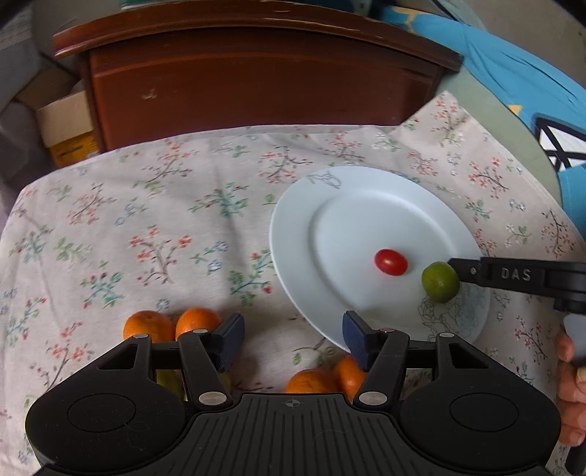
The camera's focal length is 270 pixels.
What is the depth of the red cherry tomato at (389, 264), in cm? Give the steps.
Physical size ≈ 1.9 cm
Endpoints: (385, 273), (396, 251)
Apparent size = √((396 − 385)² + (273 − 251)²) = 25 px
Distance = focal length × physical size / apparent size = 270 × 1.9 / 25 = 20.5 cm
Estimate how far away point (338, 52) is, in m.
0.24
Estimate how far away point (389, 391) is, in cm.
6.3
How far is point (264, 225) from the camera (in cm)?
22.4
